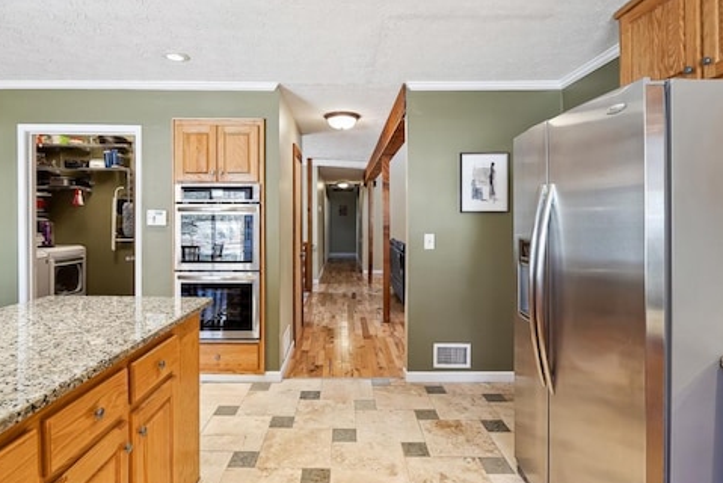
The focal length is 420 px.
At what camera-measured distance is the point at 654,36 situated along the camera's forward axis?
1.94m

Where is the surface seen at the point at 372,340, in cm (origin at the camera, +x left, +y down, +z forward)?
(-10, 105, 458)

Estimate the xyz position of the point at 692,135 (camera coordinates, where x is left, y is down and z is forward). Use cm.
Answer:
(-97, -32, 129)

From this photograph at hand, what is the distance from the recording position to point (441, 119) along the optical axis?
3.32m

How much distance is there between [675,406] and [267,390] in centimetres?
257

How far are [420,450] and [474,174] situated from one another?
2000 millimetres

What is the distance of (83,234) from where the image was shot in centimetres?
521

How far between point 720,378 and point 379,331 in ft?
12.4

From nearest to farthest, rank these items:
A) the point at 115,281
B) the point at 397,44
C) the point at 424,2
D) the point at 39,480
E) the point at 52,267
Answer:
1. the point at 39,480
2. the point at 424,2
3. the point at 397,44
4. the point at 52,267
5. the point at 115,281

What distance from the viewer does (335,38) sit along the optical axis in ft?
7.91

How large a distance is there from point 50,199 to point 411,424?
5.17 meters

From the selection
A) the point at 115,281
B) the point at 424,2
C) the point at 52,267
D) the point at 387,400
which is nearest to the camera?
the point at 424,2

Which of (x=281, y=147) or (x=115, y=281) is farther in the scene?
(x=115, y=281)

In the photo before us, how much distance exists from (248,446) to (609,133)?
233 centimetres

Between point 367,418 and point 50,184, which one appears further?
point 50,184

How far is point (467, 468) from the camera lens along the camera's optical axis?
227 cm

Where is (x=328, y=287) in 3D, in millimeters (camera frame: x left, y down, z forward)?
(655, 868, 8084)

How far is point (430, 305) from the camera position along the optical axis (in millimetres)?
3396

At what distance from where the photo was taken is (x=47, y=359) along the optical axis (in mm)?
1144

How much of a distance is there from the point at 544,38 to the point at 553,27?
0.14m

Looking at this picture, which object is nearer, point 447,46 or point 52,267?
point 447,46

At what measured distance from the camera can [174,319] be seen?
163 cm

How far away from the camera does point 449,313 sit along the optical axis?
3.40 metres
